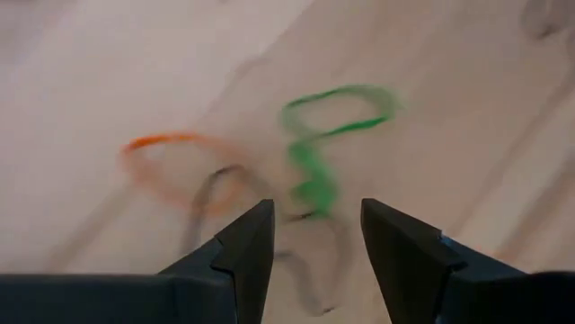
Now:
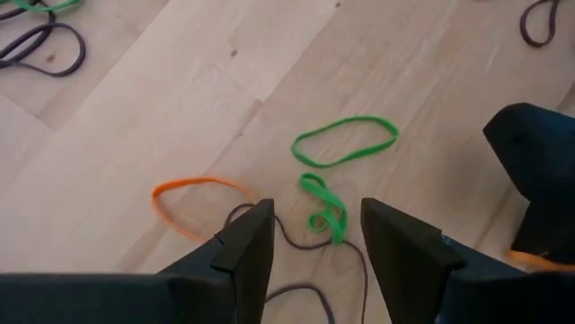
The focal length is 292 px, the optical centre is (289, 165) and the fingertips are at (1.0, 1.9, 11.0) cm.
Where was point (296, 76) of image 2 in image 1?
[295, 33]
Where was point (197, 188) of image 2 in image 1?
[177, 146]
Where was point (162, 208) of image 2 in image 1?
[136, 165]
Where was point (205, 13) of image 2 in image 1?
out of view
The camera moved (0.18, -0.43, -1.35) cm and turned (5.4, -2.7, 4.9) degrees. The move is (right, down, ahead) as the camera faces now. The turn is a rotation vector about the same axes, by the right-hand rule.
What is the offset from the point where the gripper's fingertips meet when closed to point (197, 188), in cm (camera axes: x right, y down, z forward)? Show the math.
Match in image 1: (177, 146)
Lens distortion: small
With the camera's turn undone = (177, 146) rotated by (-5.4, 2.7, -4.9) degrees = (193, 182)
Disparity in y = 182 - 188 = -6 px, too small to triangulate
Estimated depth ≈ 19.5 cm
Right of the camera = (x - centre x) * depth / focal length = (197 - 289) * 19.5 / 292 = -6.1 cm
Down from the camera = (y - centre y) * depth / focal length = (188 - 165) * 19.5 / 292 = 1.5 cm
Offset = (right, down, depth) - fingertips = (-6.1, 1.5, 19.5) - (1.0, 1.9, 11.0) = (-7.1, -0.4, 8.5) cm
Would the fingertips close on that exact spot? no
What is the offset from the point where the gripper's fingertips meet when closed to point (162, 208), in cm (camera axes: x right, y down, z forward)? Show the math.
Match in image 1: (136, 165)
Lens distortion: small
With the camera's turn undone = (136, 165) rotated by (-5.4, 2.7, -4.9) degrees = (154, 205)
Disparity in x = 154 - 162 = -8 px, too small to triangulate
Estimated depth ≈ 19.2 cm
Right of the camera = (x - centre x) * depth / focal length = (162 - 289) * 19.2 / 292 = -8.4 cm
Down from the camera = (y - centre y) * depth / focal length = (208 - 165) * 19.2 / 292 = 2.8 cm
Offset = (right, down, depth) - fingertips = (-8.4, 2.8, 19.2) - (1.0, 1.9, 11.0) = (-9.4, 0.9, 8.2) cm
Would the fingertips close on that exact spot? no
